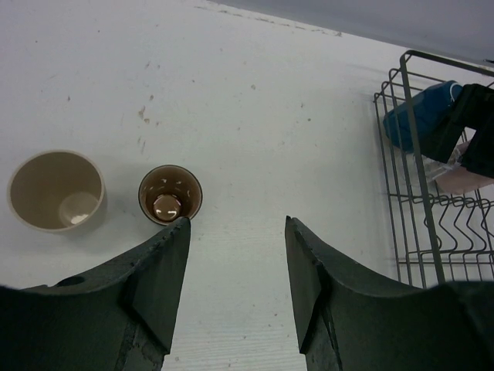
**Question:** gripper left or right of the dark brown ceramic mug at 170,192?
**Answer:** right

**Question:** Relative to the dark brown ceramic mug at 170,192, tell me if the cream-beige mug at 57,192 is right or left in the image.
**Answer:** left

